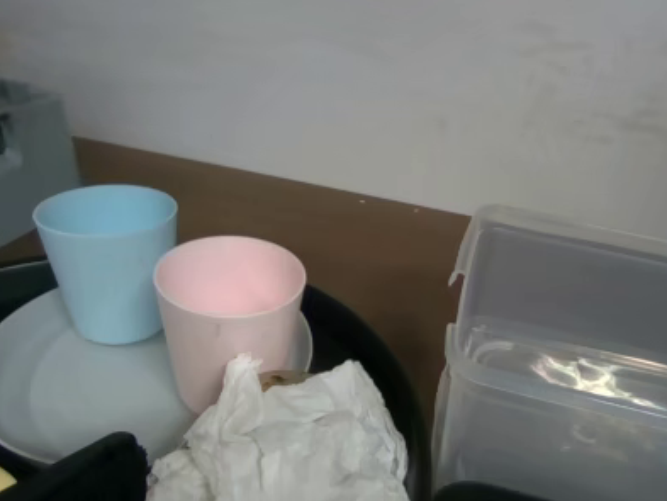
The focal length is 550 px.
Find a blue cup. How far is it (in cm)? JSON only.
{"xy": [89, 219], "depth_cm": 34.2}
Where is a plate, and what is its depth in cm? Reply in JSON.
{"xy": [61, 389], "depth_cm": 31.6}
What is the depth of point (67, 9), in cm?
60.2
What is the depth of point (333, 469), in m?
0.23
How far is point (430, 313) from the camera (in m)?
0.45
